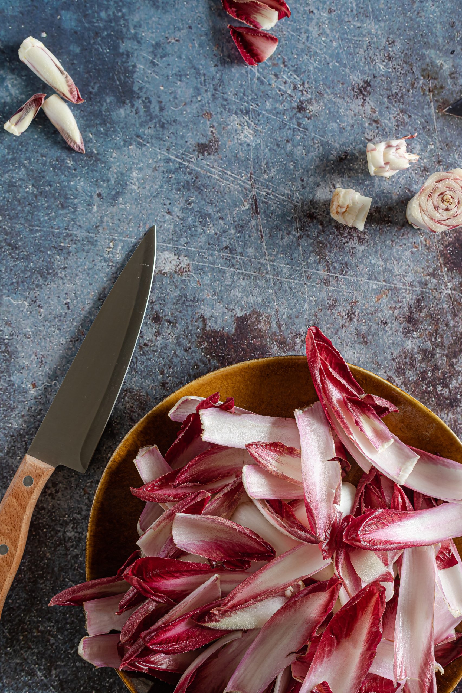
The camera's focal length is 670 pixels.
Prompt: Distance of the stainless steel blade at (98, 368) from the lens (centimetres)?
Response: 45.6 centimeters

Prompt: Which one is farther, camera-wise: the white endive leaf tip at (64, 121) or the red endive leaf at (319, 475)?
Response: the white endive leaf tip

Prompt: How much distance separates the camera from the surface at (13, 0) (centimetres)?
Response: 47.3 centimeters

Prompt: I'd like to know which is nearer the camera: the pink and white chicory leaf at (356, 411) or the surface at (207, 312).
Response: the pink and white chicory leaf at (356, 411)

